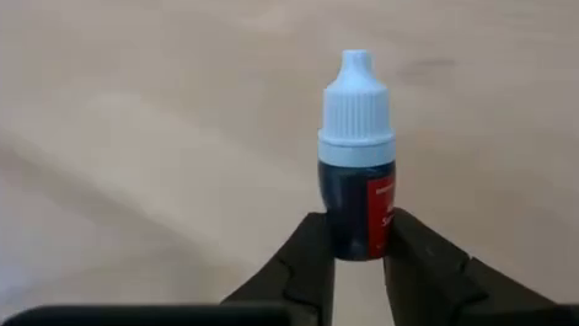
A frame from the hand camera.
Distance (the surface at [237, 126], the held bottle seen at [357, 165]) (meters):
0.102
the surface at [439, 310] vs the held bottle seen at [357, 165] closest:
surface at [439, 310]
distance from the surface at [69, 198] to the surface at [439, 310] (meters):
0.208
